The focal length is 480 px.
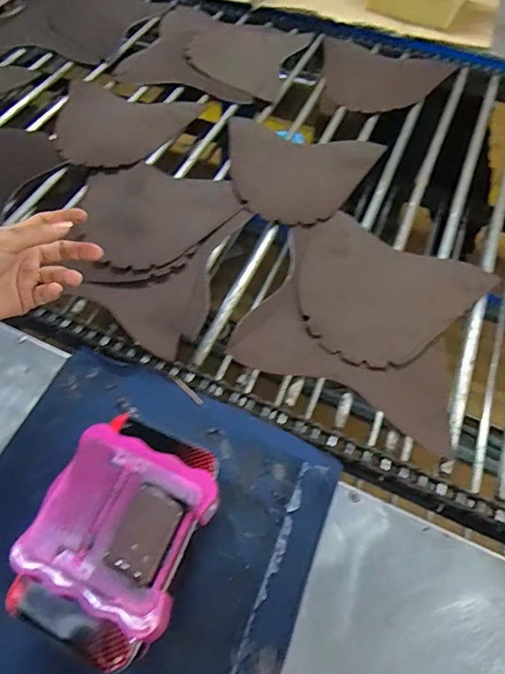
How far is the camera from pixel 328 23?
3.128 ft

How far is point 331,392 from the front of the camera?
1.812 feet

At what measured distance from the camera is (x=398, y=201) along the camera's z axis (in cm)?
71.9

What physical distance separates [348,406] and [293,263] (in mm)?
199

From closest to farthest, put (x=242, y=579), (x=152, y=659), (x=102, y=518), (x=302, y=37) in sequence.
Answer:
(x=102, y=518) < (x=152, y=659) < (x=242, y=579) < (x=302, y=37)

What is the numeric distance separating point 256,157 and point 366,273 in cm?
24.6

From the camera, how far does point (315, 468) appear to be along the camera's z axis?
1.604 feet

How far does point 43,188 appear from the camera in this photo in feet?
2.248

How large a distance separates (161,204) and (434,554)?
0.535 m

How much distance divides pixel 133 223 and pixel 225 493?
1.262 ft

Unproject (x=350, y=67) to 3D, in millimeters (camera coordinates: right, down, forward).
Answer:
(186, -518, 910)

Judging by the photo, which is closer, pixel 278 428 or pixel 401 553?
pixel 401 553

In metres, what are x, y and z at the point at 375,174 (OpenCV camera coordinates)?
(0.189, -0.252, 0.746)

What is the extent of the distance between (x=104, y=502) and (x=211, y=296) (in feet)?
1.099

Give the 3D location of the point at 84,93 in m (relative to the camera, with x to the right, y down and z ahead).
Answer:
(-0.301, -0.434, 0.814)

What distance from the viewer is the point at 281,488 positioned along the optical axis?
47.4cm

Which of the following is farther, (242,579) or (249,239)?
(249,239)

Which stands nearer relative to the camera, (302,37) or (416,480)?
(416,480)

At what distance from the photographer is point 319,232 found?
0.674m

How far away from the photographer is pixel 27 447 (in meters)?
0.471

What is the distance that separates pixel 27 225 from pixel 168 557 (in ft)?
0.936

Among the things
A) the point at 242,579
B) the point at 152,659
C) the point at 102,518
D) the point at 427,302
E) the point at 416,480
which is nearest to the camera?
the point at 102,518

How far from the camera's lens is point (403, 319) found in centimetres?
60.2
